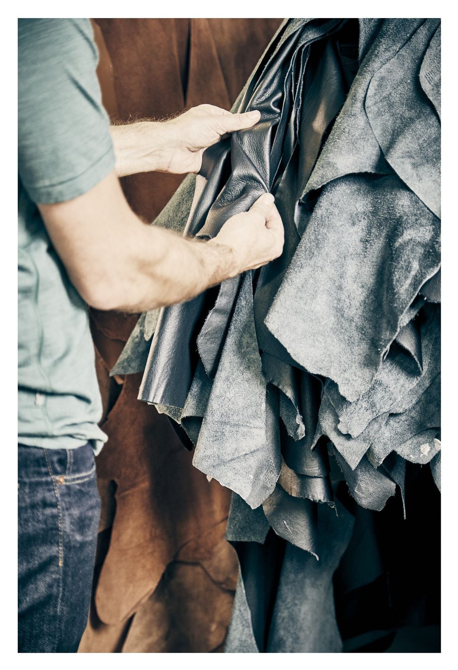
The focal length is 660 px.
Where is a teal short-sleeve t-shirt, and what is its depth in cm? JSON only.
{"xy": [44, 280], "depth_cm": 100.2}
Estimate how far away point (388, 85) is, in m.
1.105
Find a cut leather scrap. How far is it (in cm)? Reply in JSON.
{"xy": [233, 411], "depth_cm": 117.8}
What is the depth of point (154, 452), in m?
1.745
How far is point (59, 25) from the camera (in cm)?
92.0
